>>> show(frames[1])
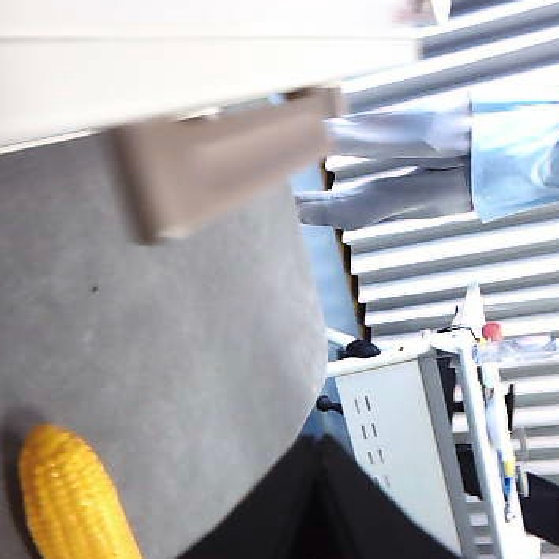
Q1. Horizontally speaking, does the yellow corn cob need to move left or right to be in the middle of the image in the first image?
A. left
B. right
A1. B. right

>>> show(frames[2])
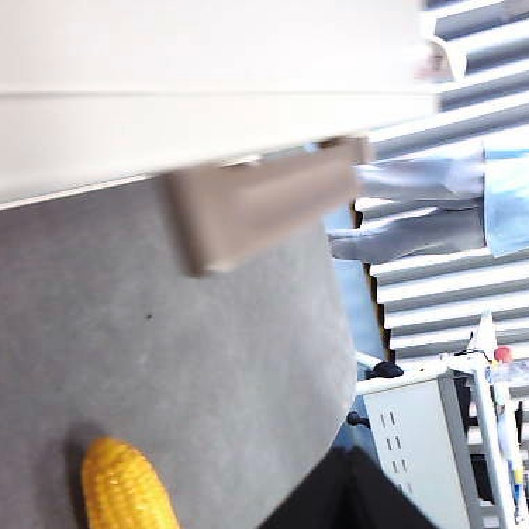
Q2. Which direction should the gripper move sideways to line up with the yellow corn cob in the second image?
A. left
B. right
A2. A. left

